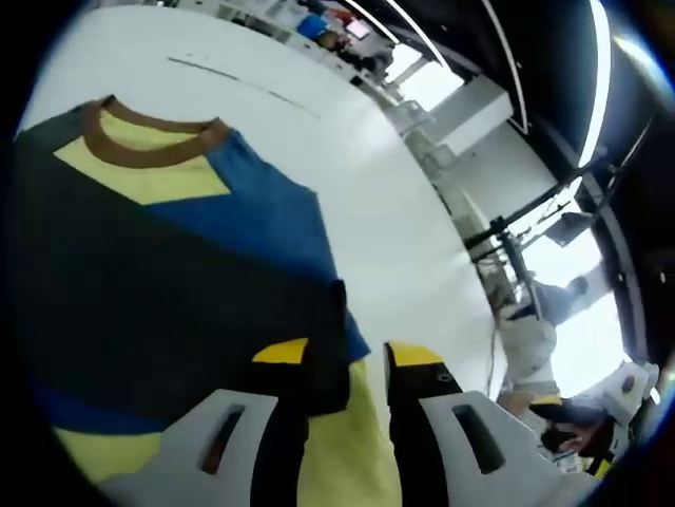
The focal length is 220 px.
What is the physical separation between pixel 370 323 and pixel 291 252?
0.278ft

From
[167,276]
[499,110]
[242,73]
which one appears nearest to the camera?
[167,276]

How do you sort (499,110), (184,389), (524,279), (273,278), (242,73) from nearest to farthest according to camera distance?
(184,389), (273,278), (242,73), (524,279), (499,110)

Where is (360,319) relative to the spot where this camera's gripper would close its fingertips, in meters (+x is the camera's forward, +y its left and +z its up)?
(0.044, -0.013, -0.005)

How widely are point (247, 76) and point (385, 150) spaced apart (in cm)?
34.5

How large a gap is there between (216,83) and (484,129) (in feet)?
15.325

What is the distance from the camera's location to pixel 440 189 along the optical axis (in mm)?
4439

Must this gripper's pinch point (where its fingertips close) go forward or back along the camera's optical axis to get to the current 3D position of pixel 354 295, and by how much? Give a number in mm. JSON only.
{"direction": "forward", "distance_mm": 54}

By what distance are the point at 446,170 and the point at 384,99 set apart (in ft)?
5.039

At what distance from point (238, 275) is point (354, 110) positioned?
1.880 feet

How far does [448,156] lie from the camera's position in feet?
10.523

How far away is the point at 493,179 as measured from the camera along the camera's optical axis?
3658 millimetres

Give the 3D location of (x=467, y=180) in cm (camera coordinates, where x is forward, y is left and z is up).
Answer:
(402.7, -251.4, 141.4)

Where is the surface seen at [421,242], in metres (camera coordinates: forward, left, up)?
(0.339, -0.117, 0.009)

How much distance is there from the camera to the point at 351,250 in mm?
206

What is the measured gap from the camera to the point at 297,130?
256 millimetres

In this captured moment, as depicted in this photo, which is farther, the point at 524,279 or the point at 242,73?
the point at 524,279

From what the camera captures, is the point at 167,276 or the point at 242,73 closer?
the point at 167,276

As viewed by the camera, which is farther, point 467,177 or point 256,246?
point 467,177

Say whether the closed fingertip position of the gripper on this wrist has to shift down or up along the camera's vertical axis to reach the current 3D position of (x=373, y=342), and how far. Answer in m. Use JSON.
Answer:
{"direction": "down", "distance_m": 0.024}

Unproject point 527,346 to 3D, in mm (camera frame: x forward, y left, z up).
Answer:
(990, -1176, -639)

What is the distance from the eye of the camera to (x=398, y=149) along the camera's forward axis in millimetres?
596

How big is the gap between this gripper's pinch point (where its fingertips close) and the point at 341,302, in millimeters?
28

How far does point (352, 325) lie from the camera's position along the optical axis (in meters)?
0.145

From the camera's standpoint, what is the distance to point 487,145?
12.173 feet

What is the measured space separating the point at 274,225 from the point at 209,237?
0.050 metres

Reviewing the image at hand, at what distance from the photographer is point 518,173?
3.287 metres
